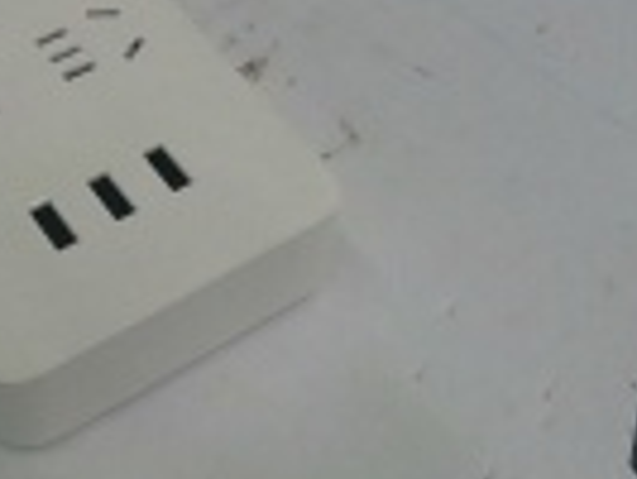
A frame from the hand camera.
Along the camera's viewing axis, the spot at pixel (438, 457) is 22 centimeters out.
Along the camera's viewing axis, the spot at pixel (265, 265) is 22 centimeters out.
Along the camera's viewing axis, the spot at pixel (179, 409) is 22 centimeters out.
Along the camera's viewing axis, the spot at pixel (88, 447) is 21 centimeters out.
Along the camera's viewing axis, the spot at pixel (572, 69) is 30 centimeters out.
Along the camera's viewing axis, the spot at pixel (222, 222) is 22 centimeters out.
